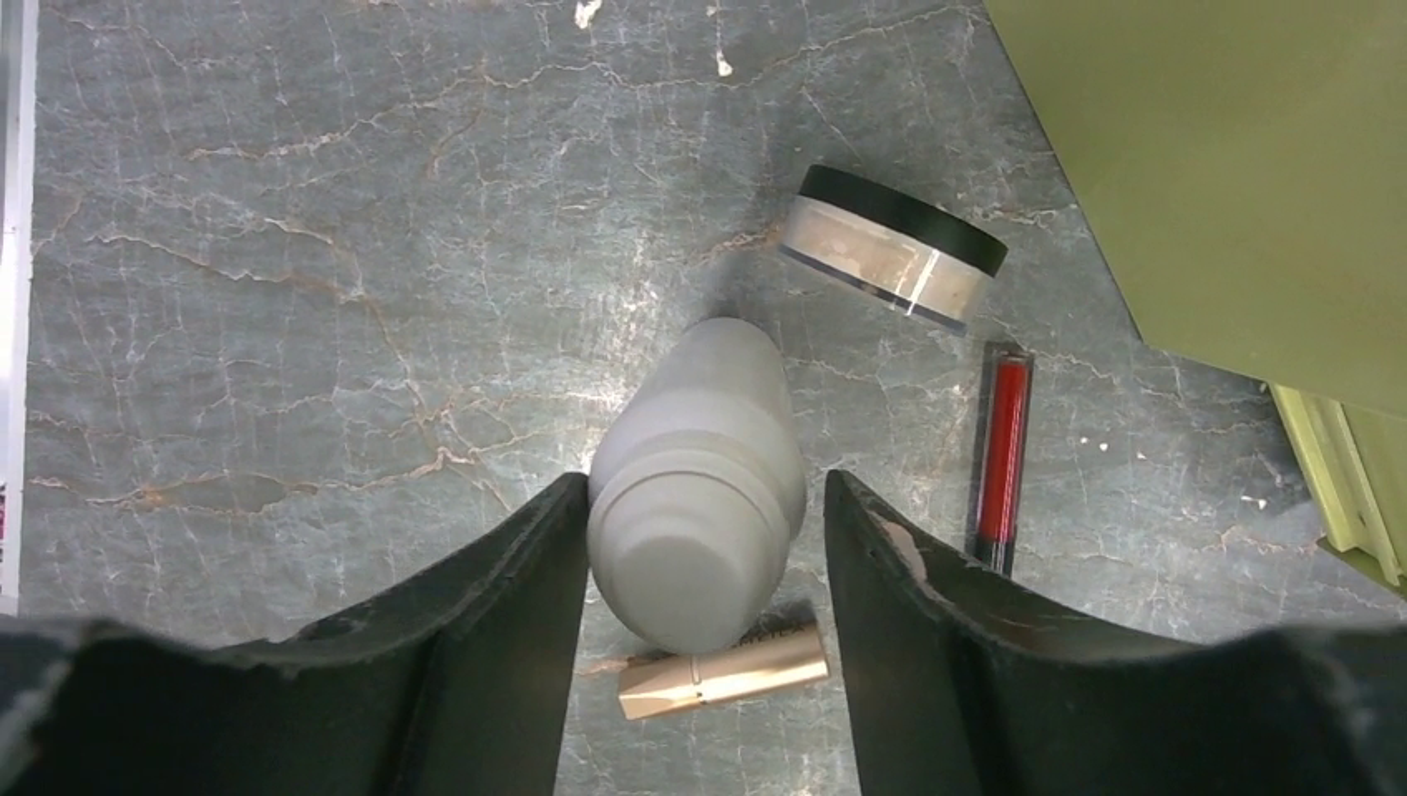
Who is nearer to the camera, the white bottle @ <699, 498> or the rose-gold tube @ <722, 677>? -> white bottle
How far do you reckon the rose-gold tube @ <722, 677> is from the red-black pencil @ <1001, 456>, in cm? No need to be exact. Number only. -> 13
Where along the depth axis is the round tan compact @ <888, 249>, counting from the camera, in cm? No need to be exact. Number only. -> 18
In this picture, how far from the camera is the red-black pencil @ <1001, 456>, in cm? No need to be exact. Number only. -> 25
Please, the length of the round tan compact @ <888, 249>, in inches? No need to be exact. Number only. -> 2
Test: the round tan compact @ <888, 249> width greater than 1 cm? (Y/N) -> Y
